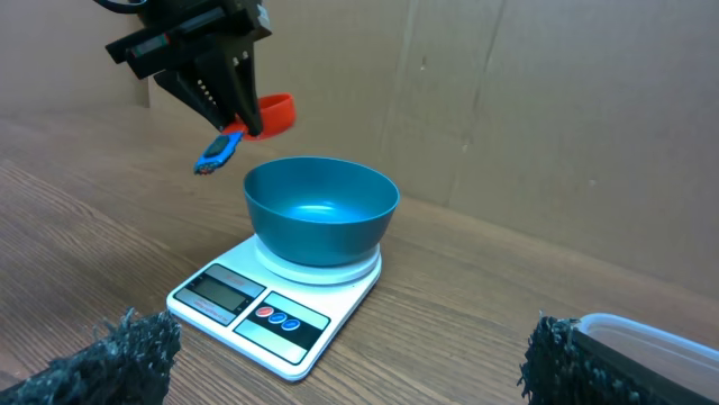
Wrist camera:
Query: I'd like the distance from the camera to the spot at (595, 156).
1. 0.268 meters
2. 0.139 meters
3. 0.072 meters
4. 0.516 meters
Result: 4
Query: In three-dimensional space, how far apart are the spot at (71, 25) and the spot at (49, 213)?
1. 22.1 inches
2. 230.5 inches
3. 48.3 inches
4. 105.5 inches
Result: 1
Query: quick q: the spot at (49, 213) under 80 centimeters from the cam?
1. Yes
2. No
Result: 1
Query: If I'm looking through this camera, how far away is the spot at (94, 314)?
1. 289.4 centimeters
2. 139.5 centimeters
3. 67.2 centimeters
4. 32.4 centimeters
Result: 4
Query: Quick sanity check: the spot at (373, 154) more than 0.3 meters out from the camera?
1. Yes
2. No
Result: 1
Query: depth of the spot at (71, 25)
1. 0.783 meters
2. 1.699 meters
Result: 1
